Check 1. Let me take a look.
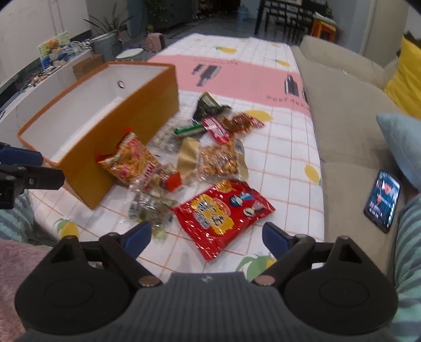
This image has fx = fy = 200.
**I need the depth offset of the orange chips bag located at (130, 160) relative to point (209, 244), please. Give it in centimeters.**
~4.9 centimeters

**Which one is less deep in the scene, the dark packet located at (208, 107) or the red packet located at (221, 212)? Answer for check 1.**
the red packet

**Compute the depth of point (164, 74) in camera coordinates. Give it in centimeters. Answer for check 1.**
~33.4 centimeters

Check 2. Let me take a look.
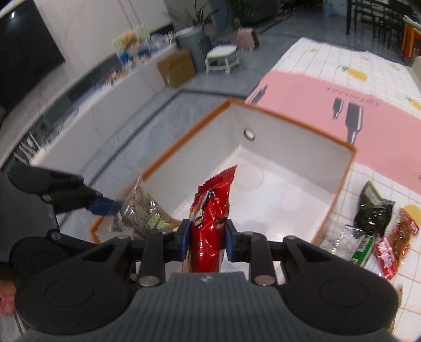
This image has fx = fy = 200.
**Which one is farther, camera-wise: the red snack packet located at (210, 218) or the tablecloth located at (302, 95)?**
the tablecloth

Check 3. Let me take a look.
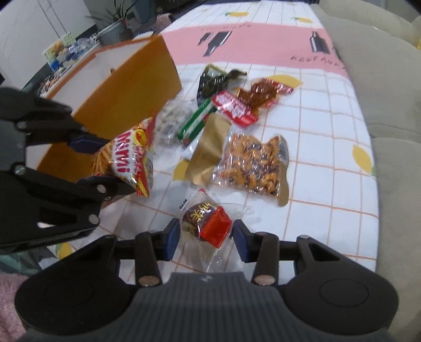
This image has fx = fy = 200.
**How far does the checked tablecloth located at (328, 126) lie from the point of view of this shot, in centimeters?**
~22.8 centimeters

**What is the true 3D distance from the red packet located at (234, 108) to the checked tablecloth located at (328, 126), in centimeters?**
~13.5 centimeters

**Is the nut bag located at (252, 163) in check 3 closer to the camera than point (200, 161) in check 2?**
yes

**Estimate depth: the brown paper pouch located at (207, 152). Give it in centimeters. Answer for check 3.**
~21.8 centimeters

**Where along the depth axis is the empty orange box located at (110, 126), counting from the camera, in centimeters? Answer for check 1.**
~26.2 centimeters

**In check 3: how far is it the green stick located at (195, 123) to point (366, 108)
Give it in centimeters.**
~29.1 centimeters

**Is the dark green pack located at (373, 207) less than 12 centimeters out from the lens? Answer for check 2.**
no

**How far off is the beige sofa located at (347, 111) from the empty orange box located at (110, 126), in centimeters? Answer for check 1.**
~63.0 centimeters

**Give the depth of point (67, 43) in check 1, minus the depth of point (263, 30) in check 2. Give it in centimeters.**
-89.7 centimeters

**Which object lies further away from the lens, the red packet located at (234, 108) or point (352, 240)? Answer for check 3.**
the red packet located at (234, 108)

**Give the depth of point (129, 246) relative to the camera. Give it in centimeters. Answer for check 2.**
~8.3 centimeters

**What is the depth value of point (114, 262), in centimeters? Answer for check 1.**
~6.6 centimeters

